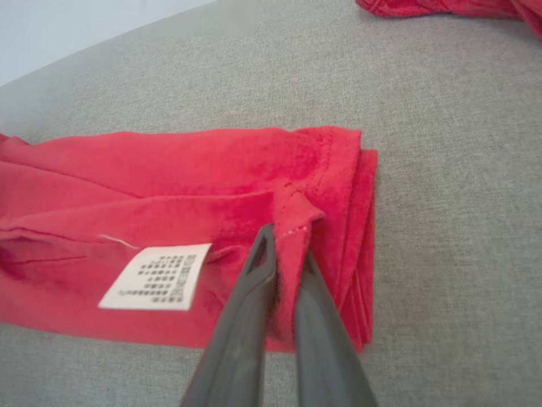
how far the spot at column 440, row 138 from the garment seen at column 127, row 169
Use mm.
173 mm
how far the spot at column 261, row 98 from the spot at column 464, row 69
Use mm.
117 mm
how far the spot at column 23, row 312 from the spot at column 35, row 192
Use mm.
80 mm
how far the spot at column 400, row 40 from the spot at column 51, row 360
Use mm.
274 mm
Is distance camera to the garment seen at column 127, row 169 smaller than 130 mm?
No
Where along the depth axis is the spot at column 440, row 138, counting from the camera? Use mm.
126 mm
